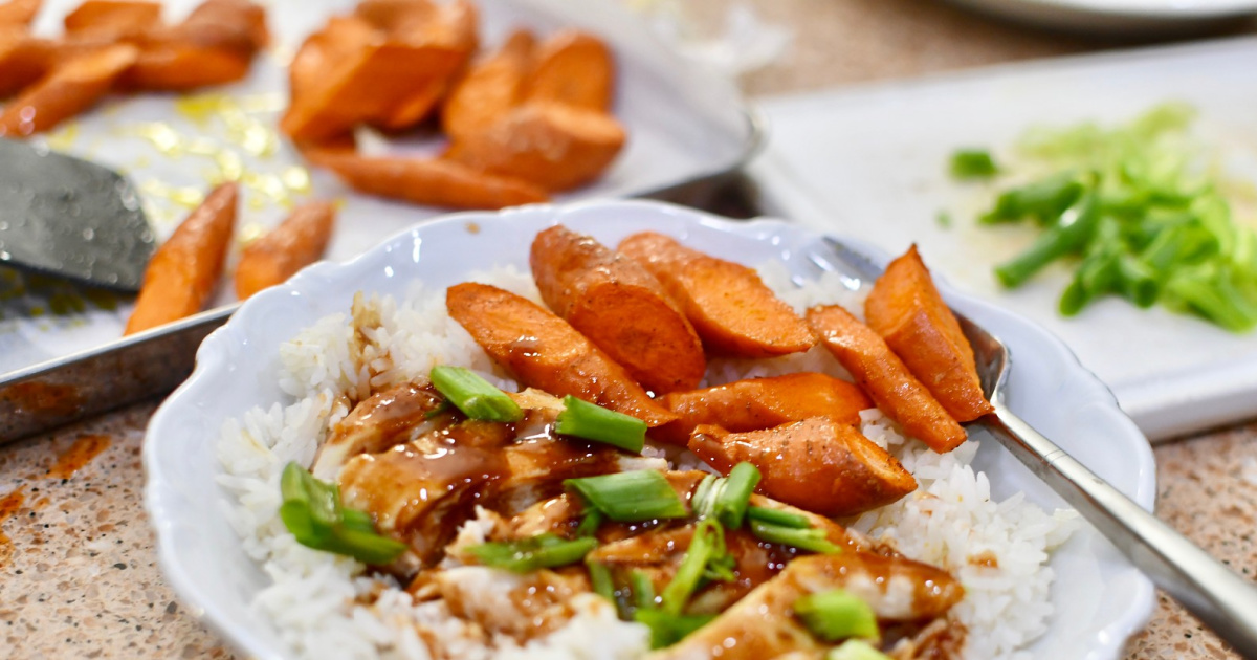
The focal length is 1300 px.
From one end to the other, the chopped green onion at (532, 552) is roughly 2.6 centimeters.
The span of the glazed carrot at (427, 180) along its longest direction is 8.5 centimeters.
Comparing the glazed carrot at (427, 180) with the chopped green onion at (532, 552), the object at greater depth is the glazed carrot.
